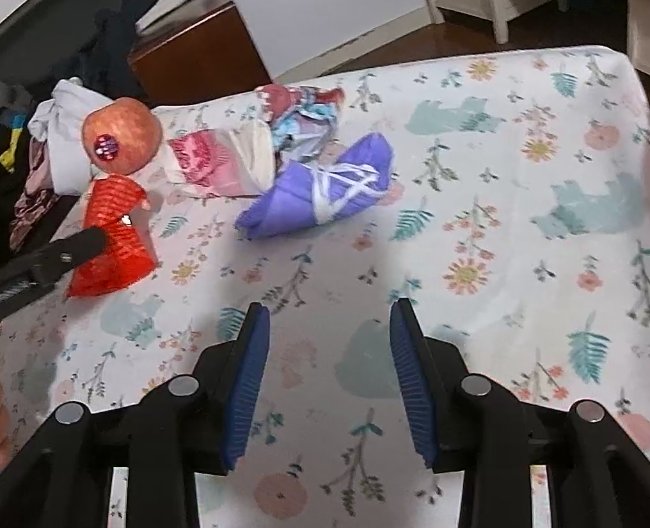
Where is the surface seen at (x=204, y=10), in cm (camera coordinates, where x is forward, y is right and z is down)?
(48.8, -18.8, -37.8)

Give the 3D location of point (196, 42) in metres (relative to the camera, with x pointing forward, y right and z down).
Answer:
(0.475, -0.186, -0.309)

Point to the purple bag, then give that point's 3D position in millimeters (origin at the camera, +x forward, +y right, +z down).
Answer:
(321, 185), at (214, -2, -43)

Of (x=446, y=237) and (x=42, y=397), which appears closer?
(x=446, y=237)

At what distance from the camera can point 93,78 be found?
0.61 metres

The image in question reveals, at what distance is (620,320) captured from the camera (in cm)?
13.2

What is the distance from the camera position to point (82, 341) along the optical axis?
242mm

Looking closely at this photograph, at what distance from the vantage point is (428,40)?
129.4 cm

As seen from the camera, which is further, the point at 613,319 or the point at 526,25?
the point at 526,25

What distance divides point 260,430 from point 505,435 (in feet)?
0.42

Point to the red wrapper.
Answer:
(113,243)

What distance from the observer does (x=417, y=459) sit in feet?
0.45

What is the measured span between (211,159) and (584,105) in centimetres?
25.4

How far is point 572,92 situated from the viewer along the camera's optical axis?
0.21 m

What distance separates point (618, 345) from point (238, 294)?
194 mm

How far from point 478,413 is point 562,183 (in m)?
0.16

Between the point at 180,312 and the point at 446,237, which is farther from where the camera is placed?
the point at 180,312

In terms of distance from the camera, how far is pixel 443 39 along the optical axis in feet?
4.16

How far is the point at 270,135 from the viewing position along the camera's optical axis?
9.90 inches
